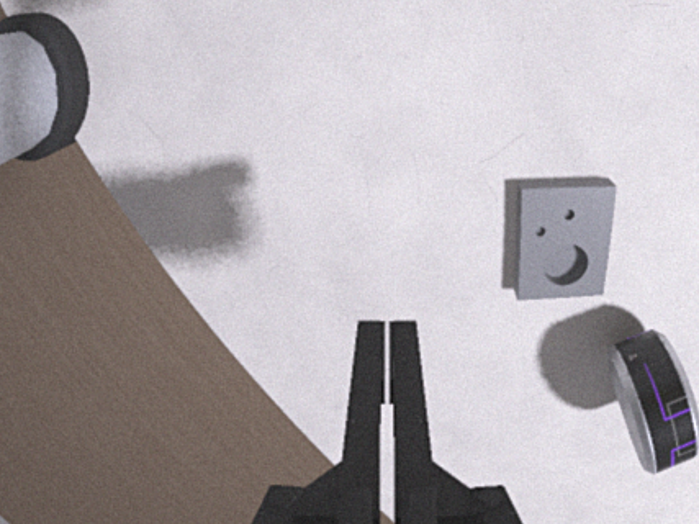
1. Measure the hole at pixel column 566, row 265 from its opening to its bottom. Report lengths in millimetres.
roughly 9 mm
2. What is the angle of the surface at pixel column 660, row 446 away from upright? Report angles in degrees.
roughly 76 deg
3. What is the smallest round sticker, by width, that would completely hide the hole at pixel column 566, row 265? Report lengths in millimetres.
roughly 25 mm
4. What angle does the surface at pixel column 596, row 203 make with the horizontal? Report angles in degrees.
roughly 0 deg
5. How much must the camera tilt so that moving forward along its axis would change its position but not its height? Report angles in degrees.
roughly 60 deg
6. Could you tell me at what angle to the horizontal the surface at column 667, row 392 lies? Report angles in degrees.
roughly 54 deg
